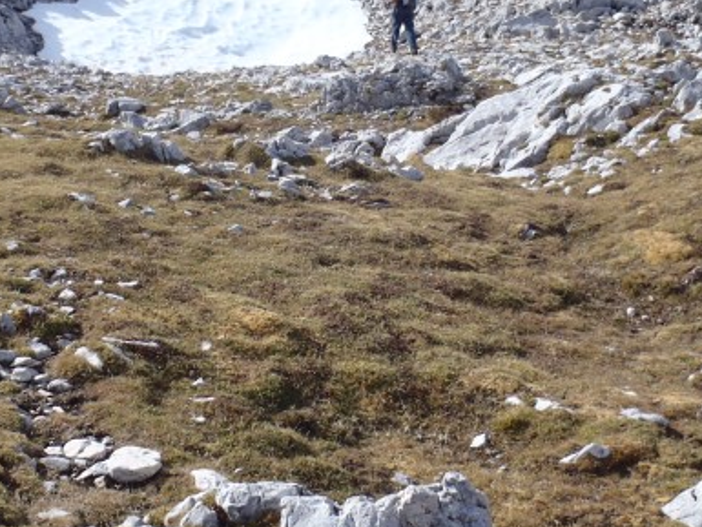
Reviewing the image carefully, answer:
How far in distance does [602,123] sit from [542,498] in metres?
21.3

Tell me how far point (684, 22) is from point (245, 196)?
92.1 feet

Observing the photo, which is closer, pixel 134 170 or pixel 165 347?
pixel 165 347

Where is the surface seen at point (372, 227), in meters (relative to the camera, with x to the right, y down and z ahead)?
(0.57, -0.99, 26.81)

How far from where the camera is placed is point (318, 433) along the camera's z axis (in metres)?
16.8

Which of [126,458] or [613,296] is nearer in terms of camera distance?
[126,458]

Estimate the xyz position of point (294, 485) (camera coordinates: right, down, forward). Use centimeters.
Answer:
(-77, 299, 1378)

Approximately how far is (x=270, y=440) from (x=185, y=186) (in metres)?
14.2

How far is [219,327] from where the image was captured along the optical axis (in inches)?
773

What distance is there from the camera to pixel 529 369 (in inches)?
761

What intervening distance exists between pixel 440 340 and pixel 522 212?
9.70 meters

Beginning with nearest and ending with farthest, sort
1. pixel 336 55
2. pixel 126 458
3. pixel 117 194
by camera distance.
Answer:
pixel 126 458, pixel 117 194, pixel 336 55

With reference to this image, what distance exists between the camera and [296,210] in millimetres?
28090

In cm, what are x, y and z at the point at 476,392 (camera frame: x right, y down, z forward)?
(225, 231, 1830)

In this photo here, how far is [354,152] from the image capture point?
3614 centimetres

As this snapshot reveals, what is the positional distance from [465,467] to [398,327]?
4.91 m

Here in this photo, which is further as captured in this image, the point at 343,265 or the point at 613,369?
the point at 343,265

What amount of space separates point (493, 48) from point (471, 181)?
1734 cm

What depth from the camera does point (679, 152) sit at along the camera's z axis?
1212 inches

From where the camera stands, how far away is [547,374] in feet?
63.2

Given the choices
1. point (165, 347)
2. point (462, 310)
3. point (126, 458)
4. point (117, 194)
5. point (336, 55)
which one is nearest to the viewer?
point (126, 458)

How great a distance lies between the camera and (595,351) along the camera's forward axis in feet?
68.3

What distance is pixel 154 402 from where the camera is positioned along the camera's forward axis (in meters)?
16.7
